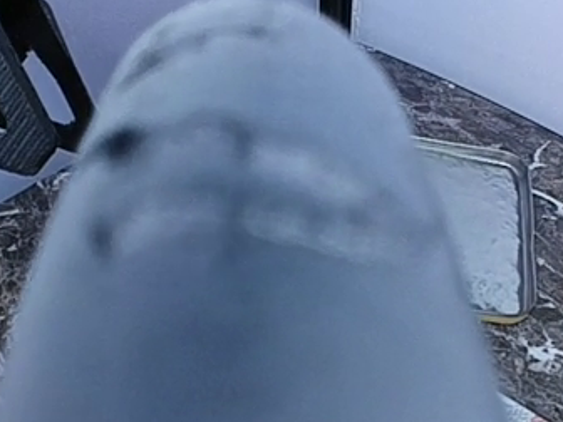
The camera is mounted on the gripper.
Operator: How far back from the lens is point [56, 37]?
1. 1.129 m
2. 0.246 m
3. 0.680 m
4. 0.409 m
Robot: 2
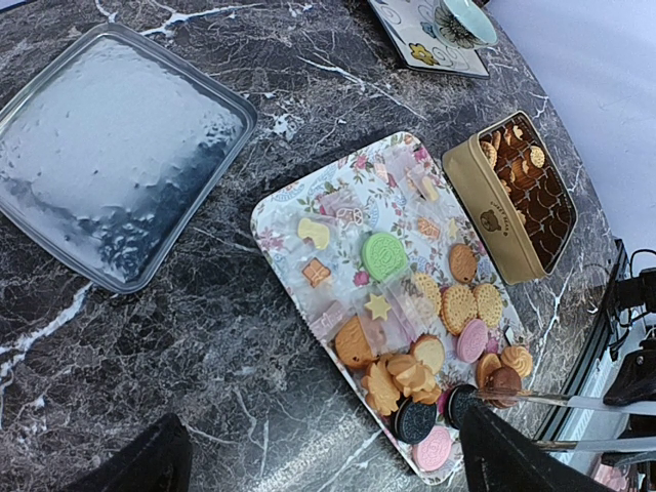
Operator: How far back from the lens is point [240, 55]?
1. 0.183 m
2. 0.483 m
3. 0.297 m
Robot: 3
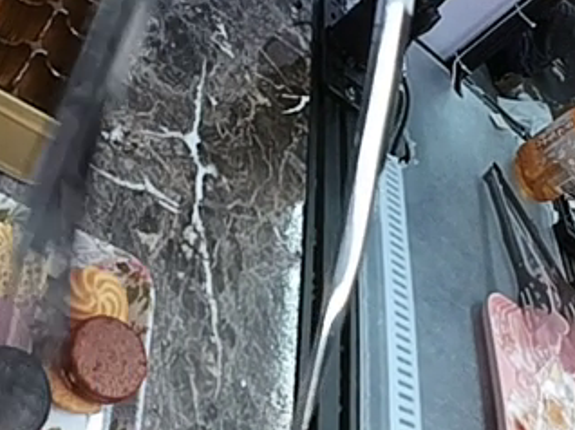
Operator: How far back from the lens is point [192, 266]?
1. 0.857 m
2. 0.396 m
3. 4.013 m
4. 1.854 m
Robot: 2
